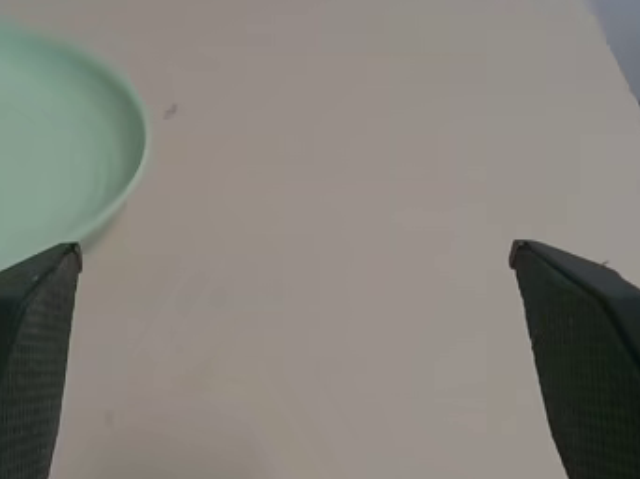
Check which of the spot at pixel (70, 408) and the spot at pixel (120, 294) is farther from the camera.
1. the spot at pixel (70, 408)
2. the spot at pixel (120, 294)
2.
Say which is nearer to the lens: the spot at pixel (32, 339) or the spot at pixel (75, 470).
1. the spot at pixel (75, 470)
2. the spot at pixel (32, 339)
2.
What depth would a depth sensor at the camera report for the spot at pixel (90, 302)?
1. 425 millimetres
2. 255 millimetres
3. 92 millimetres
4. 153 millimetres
2.
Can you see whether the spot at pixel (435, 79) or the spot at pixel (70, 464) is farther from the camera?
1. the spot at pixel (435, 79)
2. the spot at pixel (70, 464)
1.
